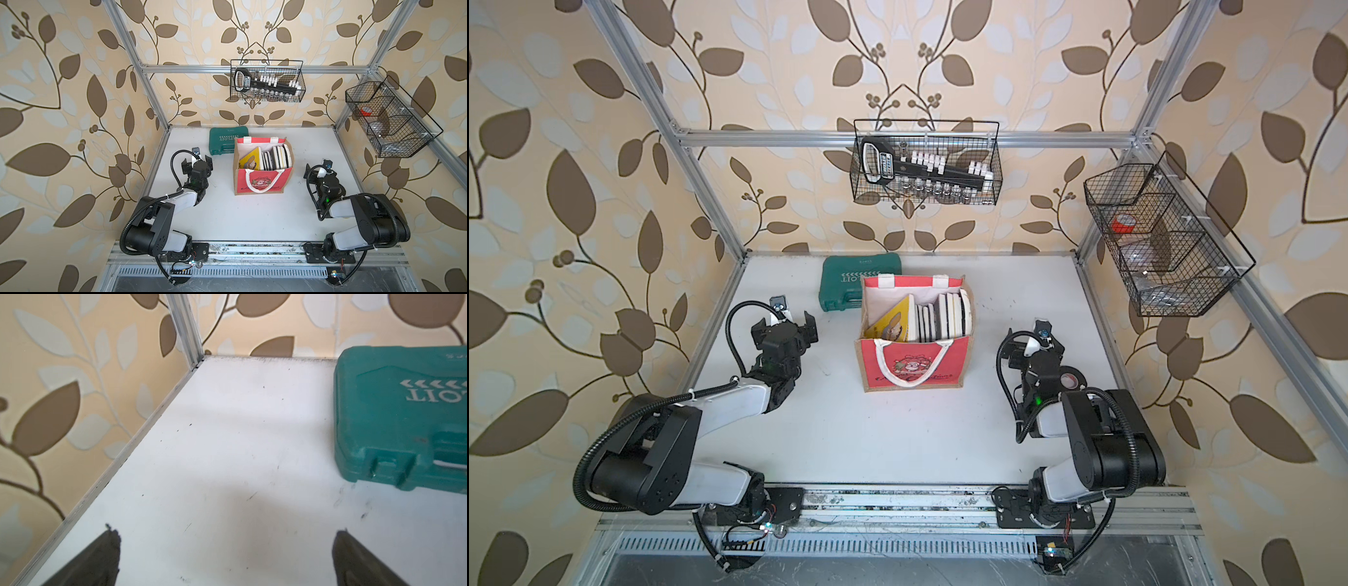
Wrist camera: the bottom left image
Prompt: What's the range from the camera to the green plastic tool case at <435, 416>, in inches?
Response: 8.4 inches

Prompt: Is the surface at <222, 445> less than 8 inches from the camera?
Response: no

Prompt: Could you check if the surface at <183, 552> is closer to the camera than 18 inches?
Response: yes

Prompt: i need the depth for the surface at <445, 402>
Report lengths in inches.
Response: 8.6 inches

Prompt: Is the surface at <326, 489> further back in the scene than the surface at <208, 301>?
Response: no

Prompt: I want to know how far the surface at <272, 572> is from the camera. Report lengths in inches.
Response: 8.1 inches

